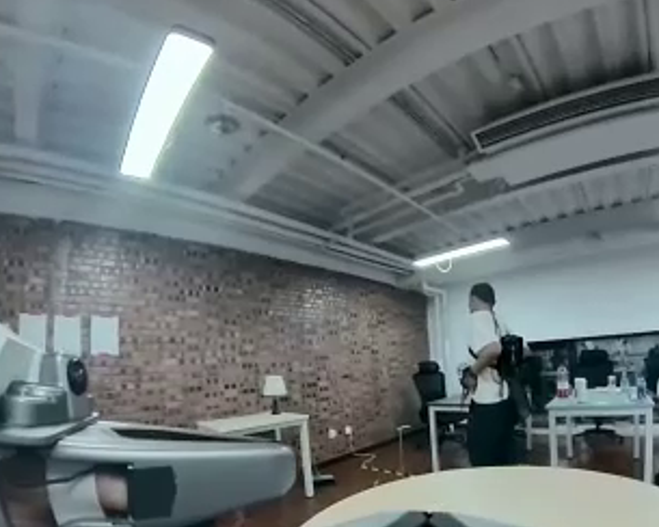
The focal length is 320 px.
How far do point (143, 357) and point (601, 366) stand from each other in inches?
201.66

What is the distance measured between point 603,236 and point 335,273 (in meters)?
3.33

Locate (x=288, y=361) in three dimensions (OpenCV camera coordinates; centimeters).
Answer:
(-46.6, 102.5, 347.5)

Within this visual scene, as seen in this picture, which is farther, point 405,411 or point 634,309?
point 405,411

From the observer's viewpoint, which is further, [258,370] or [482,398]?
[258,370]

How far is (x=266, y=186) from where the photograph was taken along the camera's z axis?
132.84 inches

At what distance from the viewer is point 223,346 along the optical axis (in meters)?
3.10

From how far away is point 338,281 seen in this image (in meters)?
4.23

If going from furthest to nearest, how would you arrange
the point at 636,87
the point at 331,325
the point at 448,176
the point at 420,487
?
the point at 331,325, the point at 448,176, the point at 636,87, the point at 420,487

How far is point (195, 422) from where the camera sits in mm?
2709

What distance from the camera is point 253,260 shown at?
3.54m

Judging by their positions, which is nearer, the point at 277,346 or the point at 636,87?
the point at 636,87

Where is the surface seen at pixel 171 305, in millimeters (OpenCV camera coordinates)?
(-1391, 317, 2912)

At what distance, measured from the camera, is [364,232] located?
394.6 centimetres

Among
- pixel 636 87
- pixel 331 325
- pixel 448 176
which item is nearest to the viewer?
pixel 636 87

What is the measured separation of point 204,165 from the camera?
10.112 ft

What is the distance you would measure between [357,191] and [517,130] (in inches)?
68.79

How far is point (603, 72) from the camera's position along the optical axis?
165.5cm

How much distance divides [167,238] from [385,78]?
2.25 meters

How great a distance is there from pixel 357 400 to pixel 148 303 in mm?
2612

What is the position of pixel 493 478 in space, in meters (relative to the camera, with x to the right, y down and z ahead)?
(0.508, 0.693, 0.812)

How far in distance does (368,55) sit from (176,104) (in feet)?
3.63

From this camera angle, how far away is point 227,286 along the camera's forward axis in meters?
3.29
